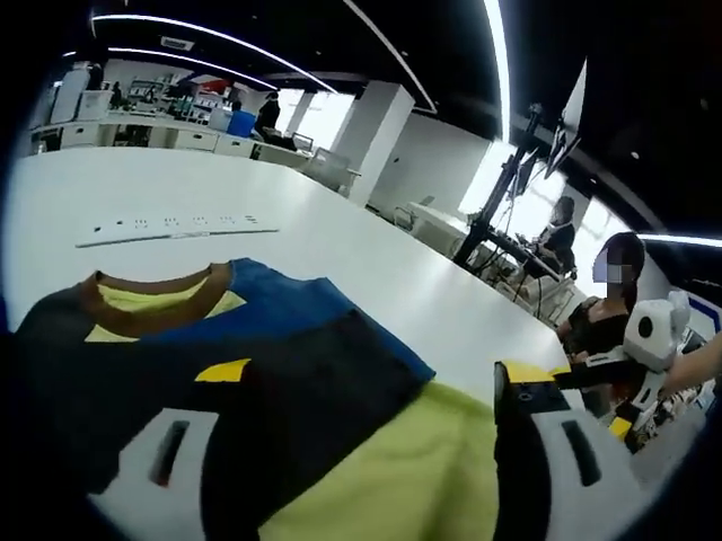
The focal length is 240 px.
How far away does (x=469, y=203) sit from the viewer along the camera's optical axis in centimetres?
433.3

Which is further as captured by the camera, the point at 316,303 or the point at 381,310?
the point at 381,310

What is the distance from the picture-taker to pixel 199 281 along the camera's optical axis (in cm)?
15.6

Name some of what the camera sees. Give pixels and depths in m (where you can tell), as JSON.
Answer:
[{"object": "garment", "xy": [260, 372], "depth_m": 0.120}, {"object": "yellow-green template sheet", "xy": [406, 473]}, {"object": "long thin white strip", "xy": [175, 229], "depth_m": 0.200}]

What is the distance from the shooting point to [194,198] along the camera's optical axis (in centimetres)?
28.7

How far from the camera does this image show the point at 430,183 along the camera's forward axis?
4628mm

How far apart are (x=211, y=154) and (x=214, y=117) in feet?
6.784

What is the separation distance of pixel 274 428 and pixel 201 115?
20.347ft

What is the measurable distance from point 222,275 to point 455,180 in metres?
4.894

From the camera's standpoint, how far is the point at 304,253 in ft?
0.987

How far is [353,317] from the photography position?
0.198m

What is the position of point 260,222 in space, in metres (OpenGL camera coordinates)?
(-0.166, 0.061, -0.320)

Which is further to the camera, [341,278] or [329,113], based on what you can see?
[329,113]

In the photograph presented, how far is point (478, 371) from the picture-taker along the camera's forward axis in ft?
0.740

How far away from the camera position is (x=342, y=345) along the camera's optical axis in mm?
168

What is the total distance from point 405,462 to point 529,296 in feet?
5.884

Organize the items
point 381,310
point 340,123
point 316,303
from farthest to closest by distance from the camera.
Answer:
point 340,123 > point 381,310 > point 316,303

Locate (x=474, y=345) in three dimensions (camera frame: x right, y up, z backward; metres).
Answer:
(0.131, -0.105, -0.273)
